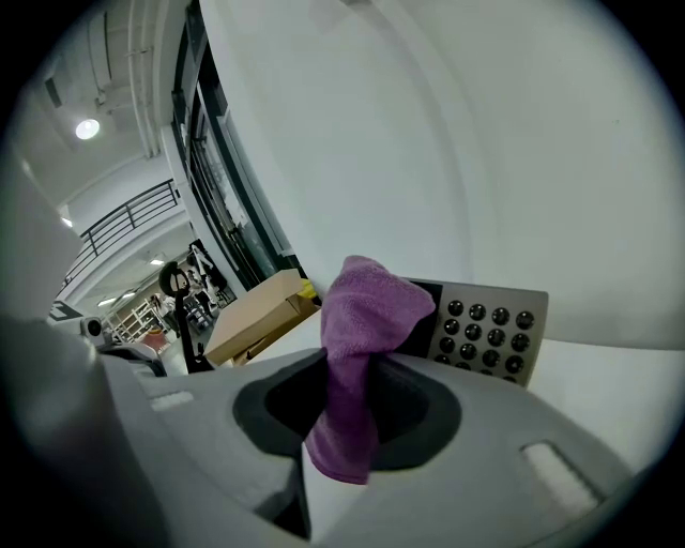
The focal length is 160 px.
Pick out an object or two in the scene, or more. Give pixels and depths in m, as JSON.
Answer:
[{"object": "purple cloth", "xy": [364, 311], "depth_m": 0.095}]

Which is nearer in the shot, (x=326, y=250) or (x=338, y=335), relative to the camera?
(x=338, y=335)

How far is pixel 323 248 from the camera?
1.087 feet

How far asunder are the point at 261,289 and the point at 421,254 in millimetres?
421

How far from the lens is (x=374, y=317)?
9.5 cm

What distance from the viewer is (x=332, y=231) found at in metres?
0.298

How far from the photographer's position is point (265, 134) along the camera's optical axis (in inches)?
9.57

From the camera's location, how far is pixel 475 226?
148mm

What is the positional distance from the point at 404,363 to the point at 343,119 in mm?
272

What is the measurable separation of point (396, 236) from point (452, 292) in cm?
14.6

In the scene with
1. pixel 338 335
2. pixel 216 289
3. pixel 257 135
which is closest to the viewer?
pixel 338 335

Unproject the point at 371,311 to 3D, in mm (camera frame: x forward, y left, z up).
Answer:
(95, -17, -26)

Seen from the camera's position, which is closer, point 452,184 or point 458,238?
point 452,184

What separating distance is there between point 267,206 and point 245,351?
106.8cm

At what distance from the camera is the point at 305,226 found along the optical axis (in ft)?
1.065

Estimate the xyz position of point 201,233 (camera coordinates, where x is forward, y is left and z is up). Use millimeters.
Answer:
(2643, 2915, 729)

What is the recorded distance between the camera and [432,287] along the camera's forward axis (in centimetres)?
10.1

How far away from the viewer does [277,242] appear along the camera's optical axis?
1.236 metres
